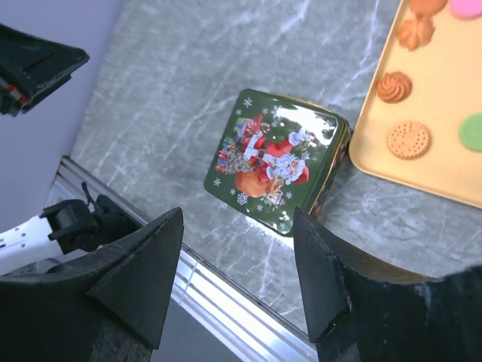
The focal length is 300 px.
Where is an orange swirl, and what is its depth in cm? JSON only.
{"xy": [394, 87], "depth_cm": 38.2}
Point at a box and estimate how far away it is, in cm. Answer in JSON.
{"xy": [280, 152], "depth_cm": 39.7}
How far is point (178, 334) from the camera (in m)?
0.530
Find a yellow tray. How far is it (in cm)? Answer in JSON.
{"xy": [444, 69], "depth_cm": 36.8}
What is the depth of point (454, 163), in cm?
35.4
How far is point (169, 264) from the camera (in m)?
0.126
